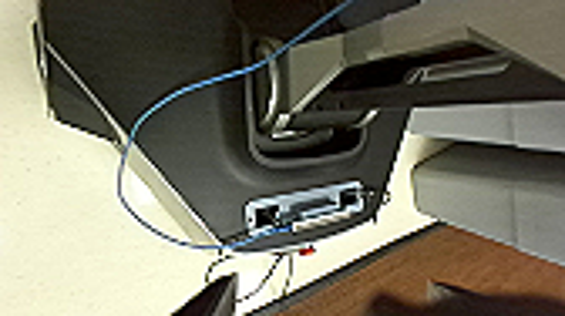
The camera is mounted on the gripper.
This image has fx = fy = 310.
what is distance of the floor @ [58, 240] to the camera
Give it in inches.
24.6 inches
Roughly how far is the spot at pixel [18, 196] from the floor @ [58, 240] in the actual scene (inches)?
4.5 inches
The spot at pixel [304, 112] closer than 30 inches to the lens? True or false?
true
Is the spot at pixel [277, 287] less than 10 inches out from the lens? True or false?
false
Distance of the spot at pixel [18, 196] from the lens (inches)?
23.2 inches
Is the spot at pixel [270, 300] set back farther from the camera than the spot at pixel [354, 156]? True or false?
true
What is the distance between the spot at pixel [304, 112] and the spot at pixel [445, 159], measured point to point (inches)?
35.4 inches
